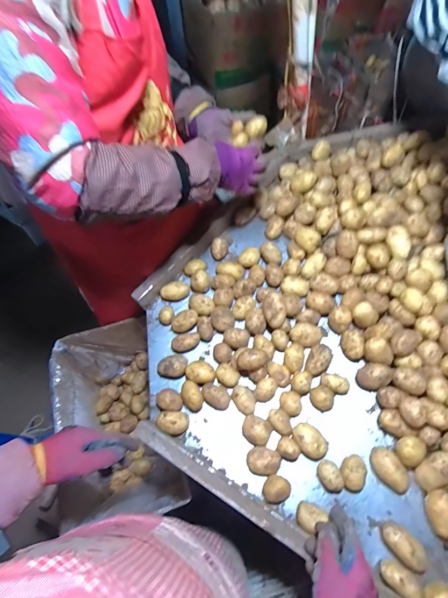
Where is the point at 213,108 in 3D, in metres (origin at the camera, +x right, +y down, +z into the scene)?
(-0.022, -0.401, 0.670)

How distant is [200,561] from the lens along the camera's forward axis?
0.469 metres

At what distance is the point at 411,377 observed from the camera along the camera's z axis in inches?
21.68

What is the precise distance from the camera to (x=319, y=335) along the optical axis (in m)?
0.622

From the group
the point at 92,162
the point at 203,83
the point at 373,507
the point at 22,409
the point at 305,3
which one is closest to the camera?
the point at 92,162

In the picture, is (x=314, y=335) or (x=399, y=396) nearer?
(x=399, y=396)

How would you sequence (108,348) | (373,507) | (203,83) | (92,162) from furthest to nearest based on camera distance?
1. (203,83)
2. (108,348)
3. (373,507)
4. (92,162)

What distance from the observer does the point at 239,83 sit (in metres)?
1.268

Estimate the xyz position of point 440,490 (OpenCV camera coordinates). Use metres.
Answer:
(0.338, 0.299, 0.498)

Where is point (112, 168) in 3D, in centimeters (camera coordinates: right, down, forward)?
(-14.9, -17.4, 42.6)

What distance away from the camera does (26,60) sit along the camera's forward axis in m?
0.338

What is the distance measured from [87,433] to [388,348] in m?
0.519

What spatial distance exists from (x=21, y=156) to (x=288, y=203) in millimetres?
519

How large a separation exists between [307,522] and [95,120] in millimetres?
656

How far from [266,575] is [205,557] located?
0.984 feet

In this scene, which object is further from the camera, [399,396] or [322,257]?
[322,257]

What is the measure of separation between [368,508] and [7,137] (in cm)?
72.8

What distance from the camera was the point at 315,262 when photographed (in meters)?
0.685

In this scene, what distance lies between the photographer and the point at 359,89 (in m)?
1.215

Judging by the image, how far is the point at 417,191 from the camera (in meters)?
0.732

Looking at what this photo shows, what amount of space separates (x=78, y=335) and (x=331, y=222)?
64.8cm

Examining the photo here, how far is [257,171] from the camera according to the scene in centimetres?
63.0

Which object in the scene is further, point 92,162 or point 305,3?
point 305,3
